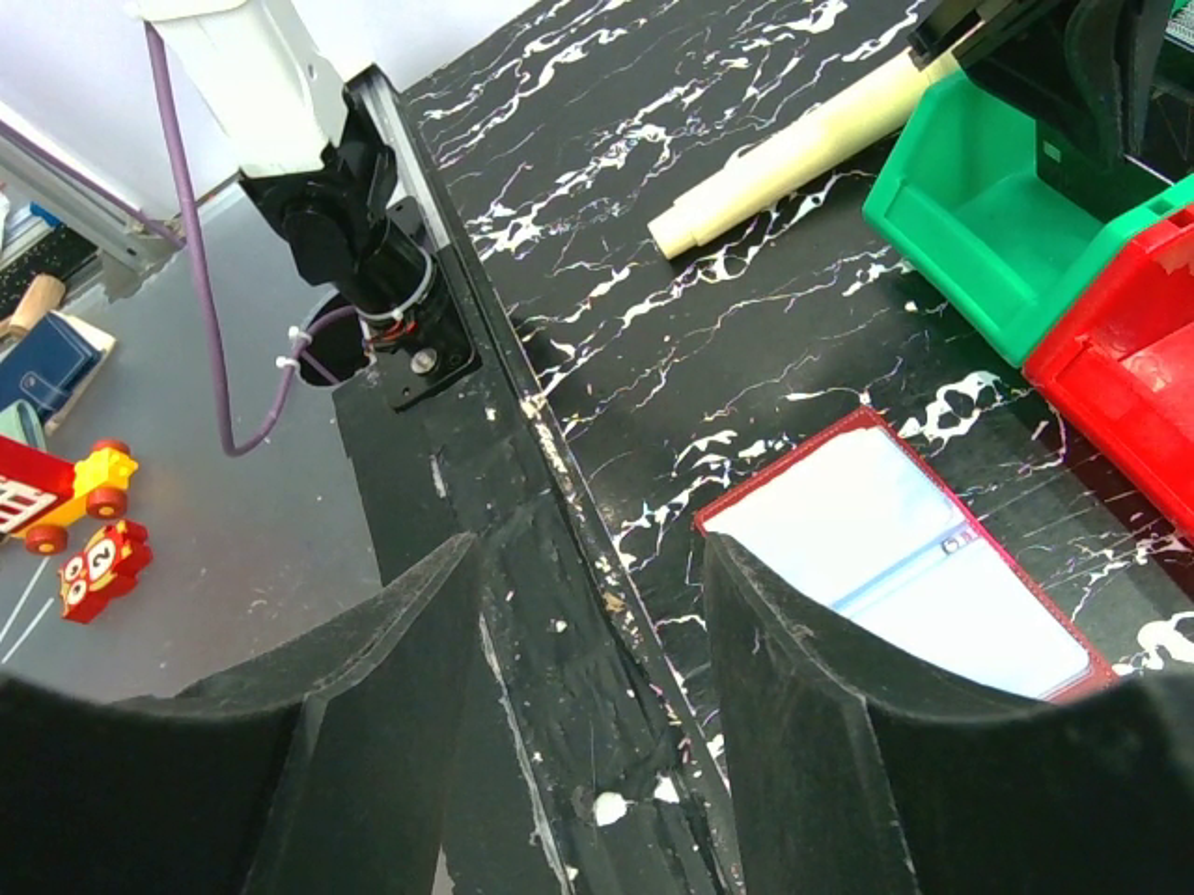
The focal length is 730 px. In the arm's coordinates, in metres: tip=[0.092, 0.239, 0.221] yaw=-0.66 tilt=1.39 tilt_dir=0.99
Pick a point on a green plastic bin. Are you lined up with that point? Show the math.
Green plastic bin: pixel (943, 200)
Spot straight below the gripper: (783, 716)
Error right in the image ≈ 0.117 m
Error up in the image ≈ 0.248 m
Image right, in the arm's axes = (cos(yaw), sin(yaw)) = (cos(-0.66), sin(-0.66)) = (0.790, -0.613)
Image up, in the arm's axes = (-sin(yaw), cos(yaw)) = (0.613, 0.790)
Move = error right × image right + error up × image up = 0.117 × (0.790, -0.613) + 0.248 × (0.613, 0.790) = (0.244, 0.124) m
New position = tip + move = (0.092, 0.239) + (0.244, 0.124) = (0.336, 0.363) m
Distance to move = √(0.244² + 0.124²) = 0.274 m
Lined up (within 0.02 m)? 0.274 ≥ 0.02, so no
